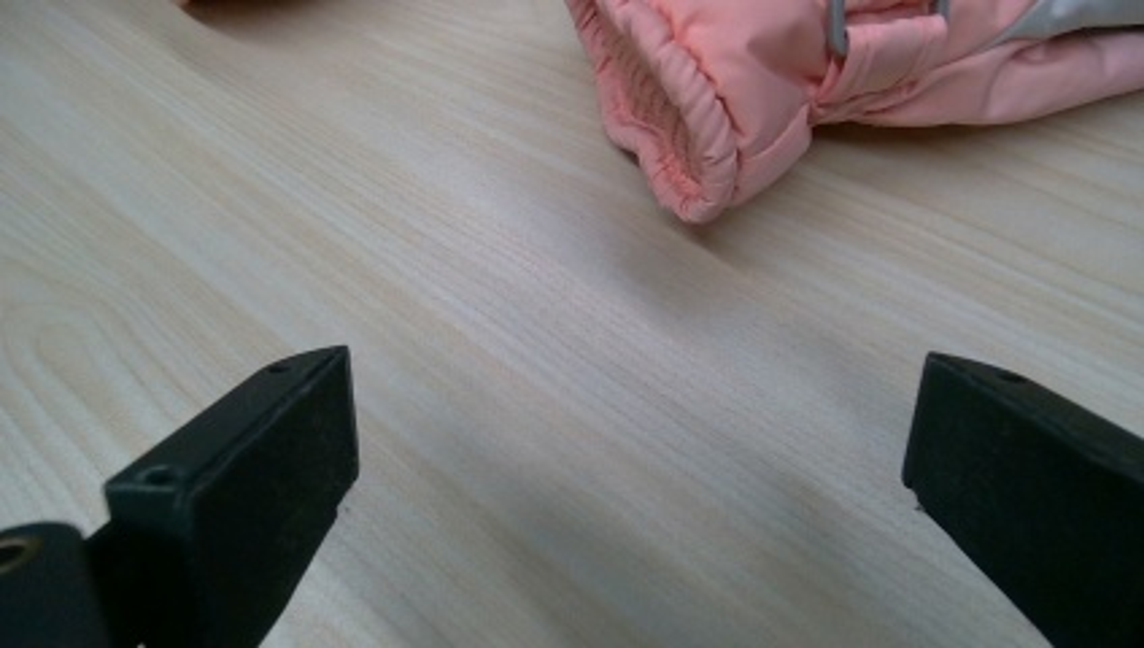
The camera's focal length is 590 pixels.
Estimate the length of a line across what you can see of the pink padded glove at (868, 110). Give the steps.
Real span ≈ 11.4 cm
Edges: (603, 110), (1061, 110)
Apparent span = 1061 - 603 = 458 px
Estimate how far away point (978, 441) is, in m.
0.072
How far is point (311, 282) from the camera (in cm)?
15.2
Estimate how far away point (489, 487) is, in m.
0.125
